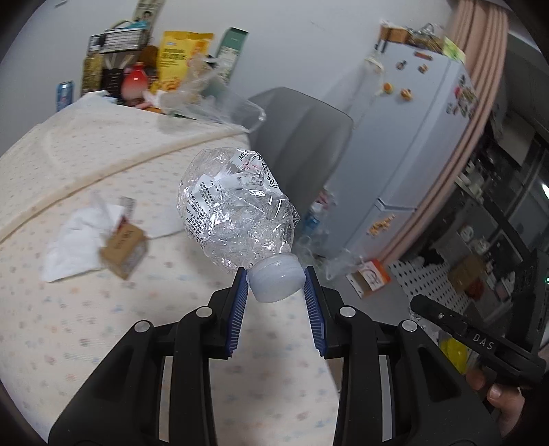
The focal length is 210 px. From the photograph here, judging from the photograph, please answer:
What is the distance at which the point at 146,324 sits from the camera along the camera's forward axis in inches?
2.48

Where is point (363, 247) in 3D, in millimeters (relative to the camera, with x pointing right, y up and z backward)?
(523, -162, -1160)

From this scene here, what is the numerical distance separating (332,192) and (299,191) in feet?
2.171

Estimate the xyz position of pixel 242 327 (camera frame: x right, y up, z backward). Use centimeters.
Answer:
(-3.0, -10.0, -17.6)

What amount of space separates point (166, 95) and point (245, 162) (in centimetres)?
35.1

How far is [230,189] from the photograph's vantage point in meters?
0.131

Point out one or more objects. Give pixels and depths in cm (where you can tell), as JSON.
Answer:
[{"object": "small brown carton", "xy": [125, 245], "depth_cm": 15.7}, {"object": "fridge", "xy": [411, 144], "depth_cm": 77.1}, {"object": "crumpled white tissue", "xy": [77, 235]}, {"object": "flowered tablecloth", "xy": [85, 308]}, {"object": "wire basket", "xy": [116, 41]}, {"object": "crushed clear plastic bottle", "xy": [237, 209]}]

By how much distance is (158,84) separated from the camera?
0.567m

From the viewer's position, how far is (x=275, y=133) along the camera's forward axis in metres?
0.760

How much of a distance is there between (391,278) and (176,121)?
67.79 inches

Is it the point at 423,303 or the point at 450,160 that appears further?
the point at 450,160

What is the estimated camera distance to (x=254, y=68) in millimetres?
814

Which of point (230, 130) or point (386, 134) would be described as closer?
point (230, 130)

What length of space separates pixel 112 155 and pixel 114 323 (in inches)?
11.89

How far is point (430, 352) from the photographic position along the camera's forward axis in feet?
0.151

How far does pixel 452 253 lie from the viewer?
2038 millimetres

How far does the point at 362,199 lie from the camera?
1.056m

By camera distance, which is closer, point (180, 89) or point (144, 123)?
point (180, 89)
